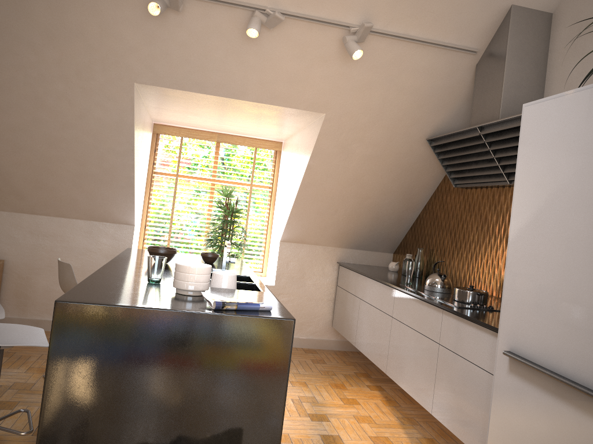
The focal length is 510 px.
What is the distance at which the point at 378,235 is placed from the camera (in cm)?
530

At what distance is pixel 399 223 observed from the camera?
516 cm

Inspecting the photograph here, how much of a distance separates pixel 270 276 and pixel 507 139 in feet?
9.83

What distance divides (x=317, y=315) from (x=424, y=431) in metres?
2.02

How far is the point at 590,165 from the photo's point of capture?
6.21 feet

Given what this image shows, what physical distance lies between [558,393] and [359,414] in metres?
2.03

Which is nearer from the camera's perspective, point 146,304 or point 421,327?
point 146,304

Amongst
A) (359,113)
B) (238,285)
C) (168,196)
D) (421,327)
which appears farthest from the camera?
(168,196)

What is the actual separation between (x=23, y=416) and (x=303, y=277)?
2919 mm

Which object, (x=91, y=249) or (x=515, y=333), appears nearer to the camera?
(x=515, y=333)

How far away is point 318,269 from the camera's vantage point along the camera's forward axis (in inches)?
213

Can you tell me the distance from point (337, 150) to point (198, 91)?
4.14 ft

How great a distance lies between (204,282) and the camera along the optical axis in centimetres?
255

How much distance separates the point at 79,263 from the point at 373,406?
9.91 feet

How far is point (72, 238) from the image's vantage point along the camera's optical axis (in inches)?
194

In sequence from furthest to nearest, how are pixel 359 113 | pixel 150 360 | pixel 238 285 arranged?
pixel 359 113 > pixel 238 285 > pixel 150 360

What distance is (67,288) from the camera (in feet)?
11.5

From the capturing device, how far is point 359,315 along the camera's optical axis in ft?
15.2

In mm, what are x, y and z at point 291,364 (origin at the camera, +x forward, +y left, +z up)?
(4720, 45, -1514)

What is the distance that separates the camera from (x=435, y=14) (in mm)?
3414

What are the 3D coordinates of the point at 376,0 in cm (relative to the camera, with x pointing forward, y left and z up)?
(332, -52, 130)

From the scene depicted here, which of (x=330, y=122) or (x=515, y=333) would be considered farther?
(x=330, y=122)

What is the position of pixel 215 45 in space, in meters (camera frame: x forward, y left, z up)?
(3.53, 0.56, 1.06)
